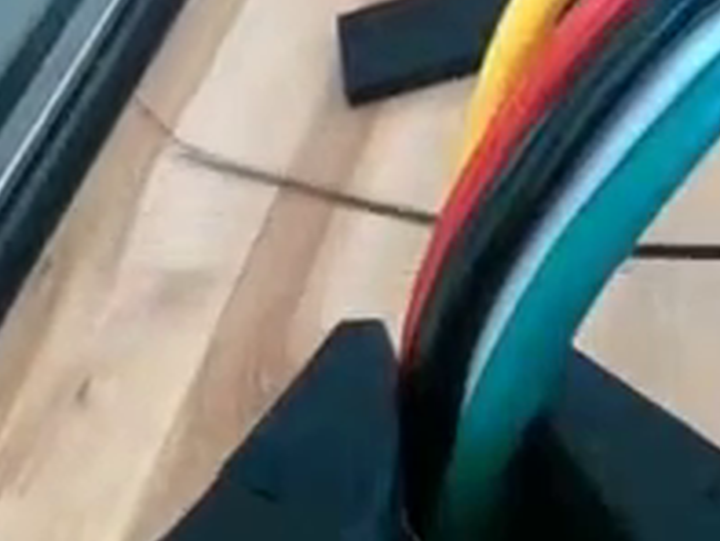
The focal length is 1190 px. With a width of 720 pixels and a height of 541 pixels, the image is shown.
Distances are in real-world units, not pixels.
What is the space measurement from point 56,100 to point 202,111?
7.1 cm

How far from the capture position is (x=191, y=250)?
463mm

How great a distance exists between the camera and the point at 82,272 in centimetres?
47.5

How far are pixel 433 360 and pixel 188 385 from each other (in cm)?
34.2

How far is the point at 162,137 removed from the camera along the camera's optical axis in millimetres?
513

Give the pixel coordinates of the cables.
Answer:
(707,60)

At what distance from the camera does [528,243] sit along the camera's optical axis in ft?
0.28

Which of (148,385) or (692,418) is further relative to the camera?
(148,385)

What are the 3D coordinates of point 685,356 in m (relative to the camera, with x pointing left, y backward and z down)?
(-0.101, -0.370, 0.026)

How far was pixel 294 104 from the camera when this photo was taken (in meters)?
0.50

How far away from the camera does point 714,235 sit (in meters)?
0.40

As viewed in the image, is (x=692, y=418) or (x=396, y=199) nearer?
(x=692, y=418)

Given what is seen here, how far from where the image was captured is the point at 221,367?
42.3cm

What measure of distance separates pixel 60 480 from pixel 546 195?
0.36m

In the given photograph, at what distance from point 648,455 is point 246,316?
1.181 ft

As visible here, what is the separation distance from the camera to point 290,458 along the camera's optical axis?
77 millimetres

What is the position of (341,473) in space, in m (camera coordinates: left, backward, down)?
(0.001, -0.075, 0.013)
